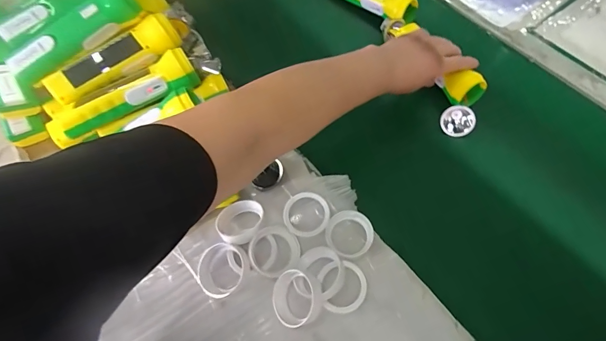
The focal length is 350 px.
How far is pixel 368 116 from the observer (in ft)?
1.643

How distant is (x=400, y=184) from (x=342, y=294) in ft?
0.749

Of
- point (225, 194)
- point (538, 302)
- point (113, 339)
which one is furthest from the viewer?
point (538, 302)

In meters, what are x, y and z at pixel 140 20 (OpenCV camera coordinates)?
(-0.202, -0.189, 0.465)

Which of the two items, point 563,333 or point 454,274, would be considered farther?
point 454,274

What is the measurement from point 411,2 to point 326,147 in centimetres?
27.5

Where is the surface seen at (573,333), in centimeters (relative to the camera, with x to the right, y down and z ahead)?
(32.4, 19.5, 38.4)

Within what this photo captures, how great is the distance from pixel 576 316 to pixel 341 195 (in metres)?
0.323

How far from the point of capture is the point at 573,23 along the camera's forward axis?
0.556 m

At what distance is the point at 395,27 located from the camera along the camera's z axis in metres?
0.544

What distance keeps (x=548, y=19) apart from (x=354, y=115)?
39.1 centimetres

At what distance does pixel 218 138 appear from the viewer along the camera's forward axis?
0.972 feet

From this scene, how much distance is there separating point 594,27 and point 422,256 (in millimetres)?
494

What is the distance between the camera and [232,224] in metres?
0.419

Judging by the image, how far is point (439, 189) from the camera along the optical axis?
0.515 meters

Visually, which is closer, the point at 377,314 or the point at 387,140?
the point at 377,314

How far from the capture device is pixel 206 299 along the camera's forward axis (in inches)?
14.78

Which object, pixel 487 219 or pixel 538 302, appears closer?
pixel 538 302

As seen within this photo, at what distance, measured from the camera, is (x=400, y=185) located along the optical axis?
0.526 meters

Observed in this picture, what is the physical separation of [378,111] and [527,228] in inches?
10.57

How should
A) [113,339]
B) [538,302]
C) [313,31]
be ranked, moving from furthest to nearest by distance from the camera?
[313,31] → [538,302] → [113,339]

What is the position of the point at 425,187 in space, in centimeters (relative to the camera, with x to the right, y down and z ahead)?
(19.0, 2.6, 52.0)

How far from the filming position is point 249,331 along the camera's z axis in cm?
35.5
